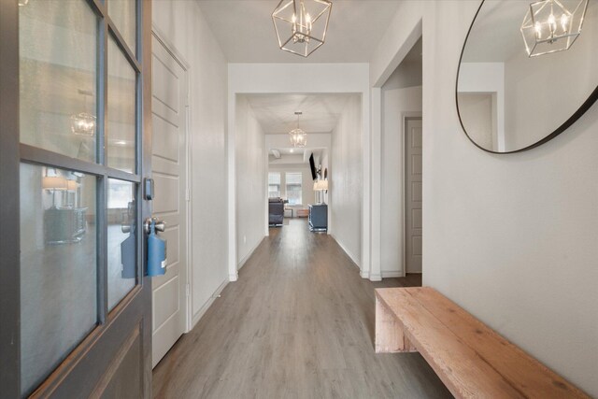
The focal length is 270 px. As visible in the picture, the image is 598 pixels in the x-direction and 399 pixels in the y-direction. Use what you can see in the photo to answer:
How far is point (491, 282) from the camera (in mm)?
1261

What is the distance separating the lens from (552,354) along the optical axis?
972 mm

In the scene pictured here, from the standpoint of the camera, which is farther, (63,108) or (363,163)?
(363,163)

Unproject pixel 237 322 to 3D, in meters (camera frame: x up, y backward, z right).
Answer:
(-1.06, -2.29, -0.52)

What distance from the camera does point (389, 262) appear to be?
3582mm

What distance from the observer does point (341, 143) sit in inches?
225

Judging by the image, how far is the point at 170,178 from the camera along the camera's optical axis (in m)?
1.89

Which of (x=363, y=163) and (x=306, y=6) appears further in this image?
(x=363, y=163)

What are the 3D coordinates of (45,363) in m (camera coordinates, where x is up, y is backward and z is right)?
(-0.30, -0.49, -0.46)

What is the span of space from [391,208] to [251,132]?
10.2ft

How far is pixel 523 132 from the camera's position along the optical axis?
106 centimetres

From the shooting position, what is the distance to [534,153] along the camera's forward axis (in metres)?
1.03

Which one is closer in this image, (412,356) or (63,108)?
(63,108)

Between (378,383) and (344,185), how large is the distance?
411 cm

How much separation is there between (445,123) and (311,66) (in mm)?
2288

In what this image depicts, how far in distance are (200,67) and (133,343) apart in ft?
7.70

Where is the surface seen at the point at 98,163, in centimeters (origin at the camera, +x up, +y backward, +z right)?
(9, -65, -49)

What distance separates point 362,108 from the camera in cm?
357

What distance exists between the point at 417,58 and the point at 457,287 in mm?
2869

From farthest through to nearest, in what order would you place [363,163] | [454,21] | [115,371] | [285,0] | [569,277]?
[363,163], [285,0], [454,21], [569,277], [115,371]

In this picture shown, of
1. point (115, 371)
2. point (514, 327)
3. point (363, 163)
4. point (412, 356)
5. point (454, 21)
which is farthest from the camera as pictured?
point (363, 163)

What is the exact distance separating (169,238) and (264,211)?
5365 mm

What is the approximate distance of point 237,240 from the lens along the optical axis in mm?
3676
